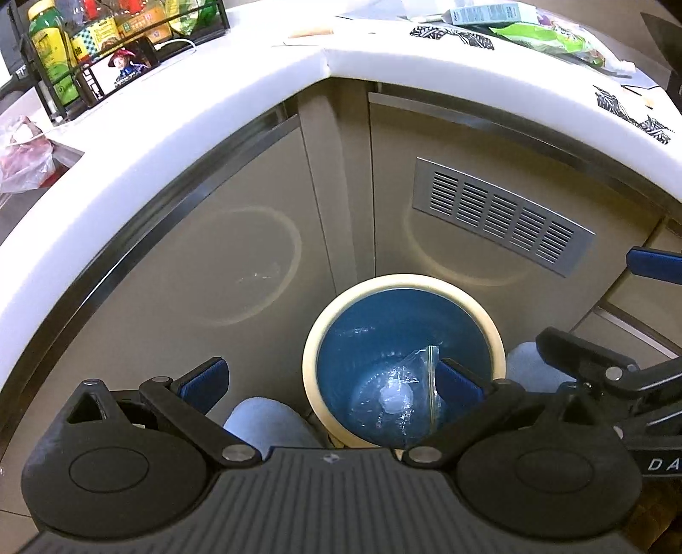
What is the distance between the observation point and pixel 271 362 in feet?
1.63

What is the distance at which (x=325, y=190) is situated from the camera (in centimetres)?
42.7

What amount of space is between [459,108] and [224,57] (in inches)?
12.04

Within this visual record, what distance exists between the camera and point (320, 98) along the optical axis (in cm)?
32.8

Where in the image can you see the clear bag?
[400, 399]

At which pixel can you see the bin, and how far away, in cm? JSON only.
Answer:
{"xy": [400, 283], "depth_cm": 49.8}

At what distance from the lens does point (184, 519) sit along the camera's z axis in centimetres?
3.9

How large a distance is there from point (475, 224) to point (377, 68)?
0.23 metres

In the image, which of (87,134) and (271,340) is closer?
(87,134)

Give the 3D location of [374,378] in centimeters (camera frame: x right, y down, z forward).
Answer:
(7.3, 17.6, 58.7)

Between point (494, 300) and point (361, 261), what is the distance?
261mm

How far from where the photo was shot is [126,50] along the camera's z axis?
14.30 inches

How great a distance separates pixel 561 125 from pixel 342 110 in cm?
25.9

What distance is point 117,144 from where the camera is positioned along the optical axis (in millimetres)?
210

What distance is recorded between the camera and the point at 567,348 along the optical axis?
113 mm

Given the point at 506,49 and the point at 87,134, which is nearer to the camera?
the point at 506,49

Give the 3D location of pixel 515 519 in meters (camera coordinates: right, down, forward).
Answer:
(0.031, 0.040, 0.037)

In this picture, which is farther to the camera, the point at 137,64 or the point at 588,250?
the point at 137,64

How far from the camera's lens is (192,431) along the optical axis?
0.07m
